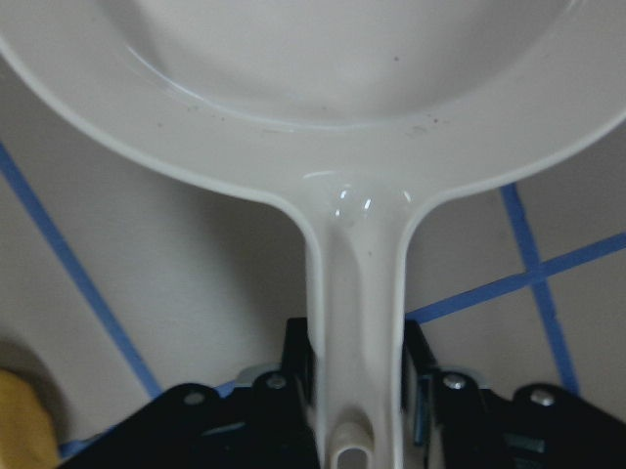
I'm trying to figure out how much farther back the surface at (306, 113) is than the surface at (341, 202). Any idea?
(A) 3.7 centimetres
(B) 6.8 centimetres
=> A
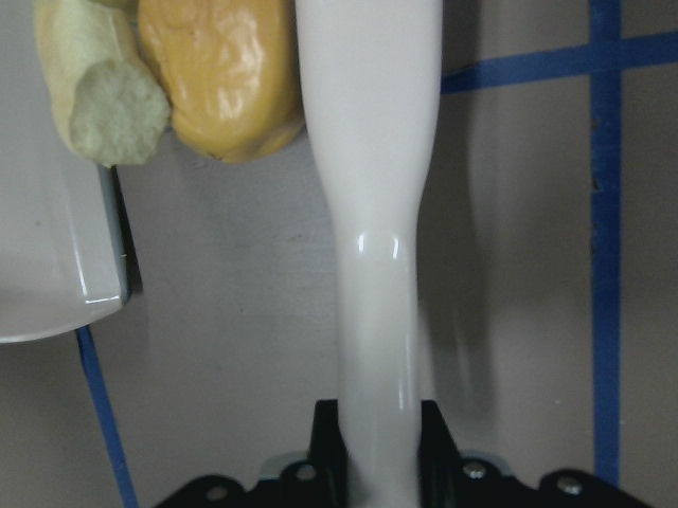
I'm trying to figure out how much farther back the surface at (16, 197) is than the surface at (595, 183). Any idea?
(A) 4.8 centimetres
(B) 3.0 centimetres
=> A
